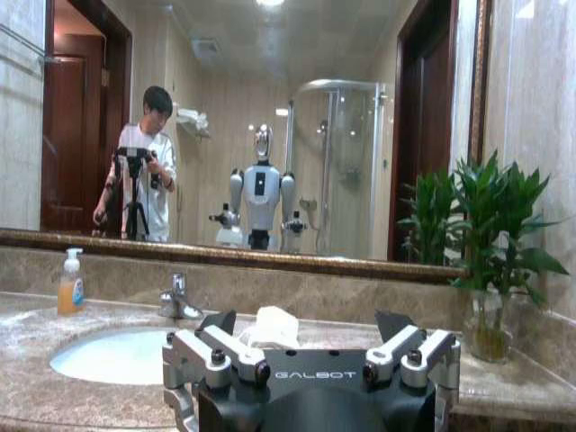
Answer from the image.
The estimated depth of the spot at (24, 49) from the camera is 1.60 m.
The estimated depth of the spot at (191, 122) from the camera is 2.80 m.
The estimated depth of the spot at (135, 41) from the camera is 2.55 m.
The estimated depth of the spot at (122, 94) from the camera is 2.46 m.
The estimated depth of the spot at (405, 148) from the camera is 2.18 m.
The estimated depth of the spot at (180, 47) from the camera is 2.84 m.
